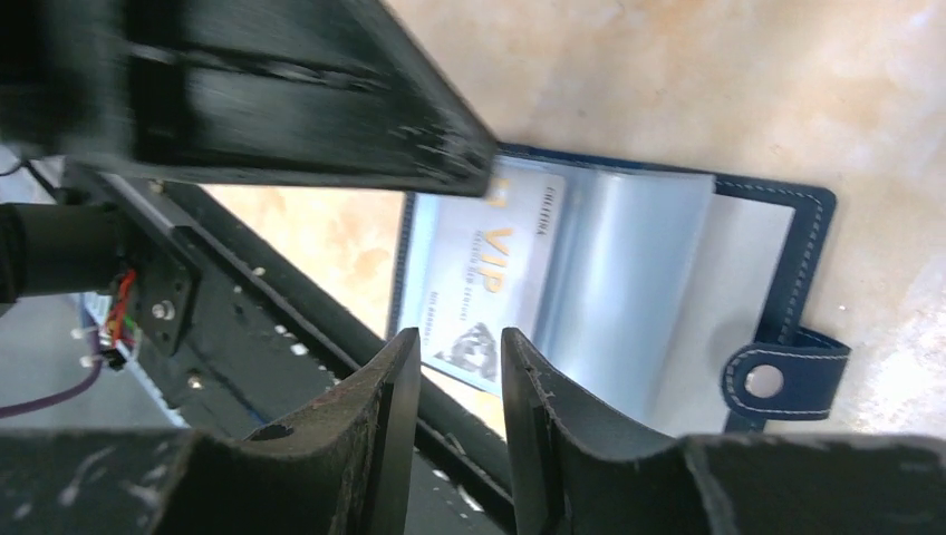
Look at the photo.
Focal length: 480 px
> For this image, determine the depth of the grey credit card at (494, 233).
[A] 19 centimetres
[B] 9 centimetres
[A] 19 centimetres
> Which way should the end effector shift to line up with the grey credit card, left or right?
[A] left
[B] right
[B] right
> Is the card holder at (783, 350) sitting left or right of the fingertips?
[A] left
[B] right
[B] right
